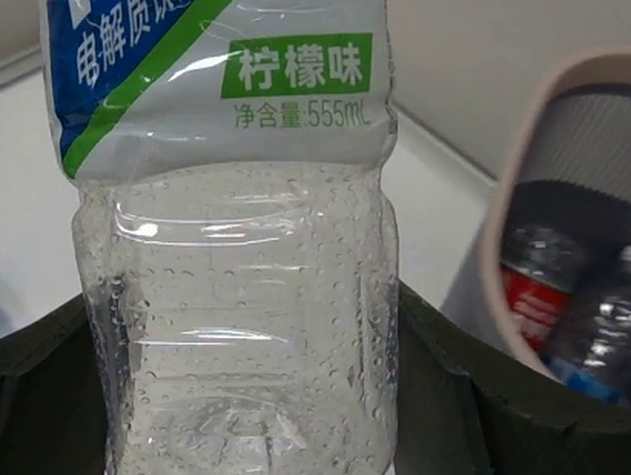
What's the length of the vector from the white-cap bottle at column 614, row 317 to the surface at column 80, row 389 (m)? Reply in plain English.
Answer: That's roughly 0.430 meters.
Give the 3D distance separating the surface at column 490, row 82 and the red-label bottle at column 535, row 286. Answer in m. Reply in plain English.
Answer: About 0.286 meters, straight-line.
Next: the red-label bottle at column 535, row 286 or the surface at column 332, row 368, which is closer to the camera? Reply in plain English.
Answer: The surface at column 332, row 368 is closer.
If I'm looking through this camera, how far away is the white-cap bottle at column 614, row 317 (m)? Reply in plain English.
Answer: The white-cap bottle at column 614, row 317 sits about 0.452 meters away.
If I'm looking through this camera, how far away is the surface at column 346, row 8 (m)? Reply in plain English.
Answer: The surface at column 346, row 8 sits about 0.089 meters away.
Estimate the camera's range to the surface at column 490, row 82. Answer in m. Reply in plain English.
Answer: Its depth is about 0.651 meters.
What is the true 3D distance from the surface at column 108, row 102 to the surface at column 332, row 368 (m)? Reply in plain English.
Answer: 0.057 meters or so.
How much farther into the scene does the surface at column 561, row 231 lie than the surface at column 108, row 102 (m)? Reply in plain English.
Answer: 0.381 meters.
